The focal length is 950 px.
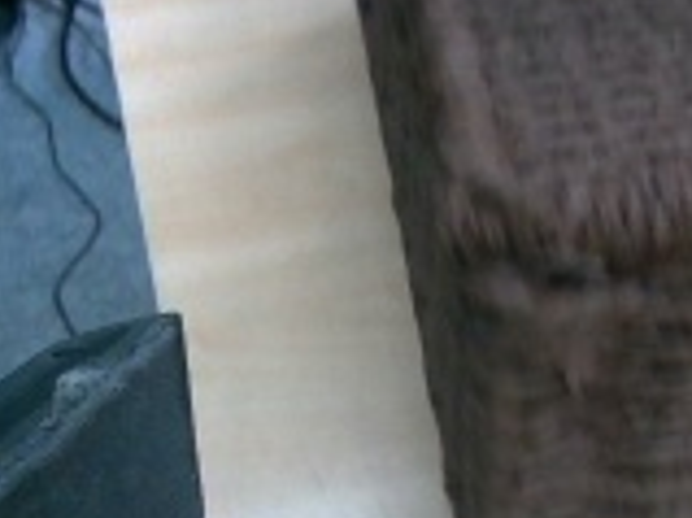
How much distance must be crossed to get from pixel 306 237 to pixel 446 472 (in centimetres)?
9.8

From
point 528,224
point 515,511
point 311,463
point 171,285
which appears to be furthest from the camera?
point 171,285

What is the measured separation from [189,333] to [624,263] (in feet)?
0.516

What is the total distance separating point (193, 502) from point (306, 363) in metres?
0.160

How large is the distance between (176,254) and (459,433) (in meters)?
0.130

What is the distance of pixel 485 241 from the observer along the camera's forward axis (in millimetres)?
136

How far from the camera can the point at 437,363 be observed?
208 mm

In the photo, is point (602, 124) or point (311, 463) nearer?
point (311, 463)

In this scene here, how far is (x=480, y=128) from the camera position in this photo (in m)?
0.143

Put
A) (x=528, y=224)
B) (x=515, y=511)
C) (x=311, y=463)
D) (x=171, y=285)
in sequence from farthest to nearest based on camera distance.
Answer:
(x=171, y=285) → (x=311, y=463) → (x=515, y=511) → (x=528, y=224)

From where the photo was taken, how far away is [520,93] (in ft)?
1.046

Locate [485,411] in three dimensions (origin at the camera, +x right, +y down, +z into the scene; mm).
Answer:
(24, 26, 160)

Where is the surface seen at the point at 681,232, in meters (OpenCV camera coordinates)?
(0.049, -0.004, 0.132)

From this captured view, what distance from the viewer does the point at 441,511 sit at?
0.220 meters

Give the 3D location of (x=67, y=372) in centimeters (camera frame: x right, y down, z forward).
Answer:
(-2.3, 1.0, 8.6)

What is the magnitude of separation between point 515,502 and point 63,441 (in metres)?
0.116

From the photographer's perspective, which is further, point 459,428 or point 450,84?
point 459,428

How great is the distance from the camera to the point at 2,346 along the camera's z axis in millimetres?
1089

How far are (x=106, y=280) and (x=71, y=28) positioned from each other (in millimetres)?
547

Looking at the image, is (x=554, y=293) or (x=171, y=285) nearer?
(x=554, y=293)

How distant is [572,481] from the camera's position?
0.170 m

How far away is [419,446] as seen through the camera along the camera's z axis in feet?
0.767

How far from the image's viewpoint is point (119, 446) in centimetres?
8.4
